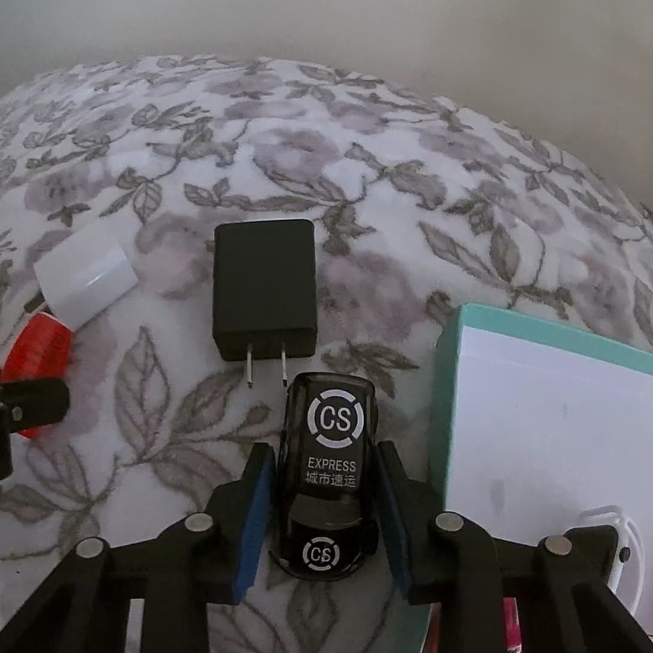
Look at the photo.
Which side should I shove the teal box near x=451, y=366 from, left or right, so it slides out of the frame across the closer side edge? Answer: left
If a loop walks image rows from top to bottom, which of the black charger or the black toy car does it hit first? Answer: the black charger
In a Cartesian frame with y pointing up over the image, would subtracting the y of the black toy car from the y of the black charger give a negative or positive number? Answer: positive
